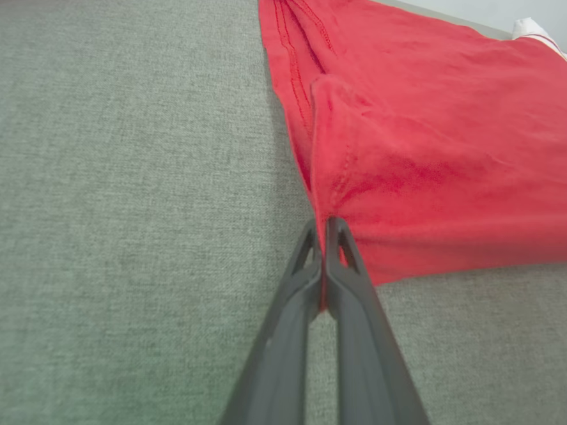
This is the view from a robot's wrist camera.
Input: How far does pixel x=561, y=88 sit from pixel x=259, y=301 (mm)? Answer in a sentence.
Output: The segment joining pixel x=259, y=301 and pixel x=561, y=88 has a length of 338 millimetres.
Input: which one is more distant pixel x=218, y=275 or pixel x=290, y=92
Answer in a sentence.
Output: Comparing pixel x=290, y=92 and pixel x=218, y=275, the more distant object is pixel x=290, y=92.
Input: Is pixel x=561, y=88 or pixel x=186, y=319 the nearer one? Answer in a sentence.
Output: Of the two, pixel x=561, y=88 and pixel x=186, y=319, the one nearest the camera is pixel x=186, y=319.
Input: Camera-to-pixel x=545, y=376 range (mm)? Answer in a sentence.
Output: From the viewpoint of this photo, pixel x=545, y=376 is 118 millimetres away.
Input: Quick check: how far is pixel x=186, y=319 from pixel x=545, y=376 (mm)? Answer in a sentence.
Output: The segment joining pixel x=186, y=319 and pixel x=545, y=376 has a length of 153 millimetres.
Input: distance from pixel x=220, y=317 to pixel x=290, y=92 (mm)? Answer in a sentence.
Output: The direct distance between pixel x=220, y=317 and pixel x=290, y=92 works out to 122 millimetres.
Input: Please tell me the depth of pixel x=220, y=317 as seen from the camera. (Unit: mm) Answer in a sentence.
Output: Pixel x=220, y=317 lies at roughly 113 millimetres from the camera.
Input: Give me the depth of pixel x=259, y=301. (Unit: mm) Answer in a sentence.
Output: Pixel x=259, y=301 sits 117 millimetres from the camera.
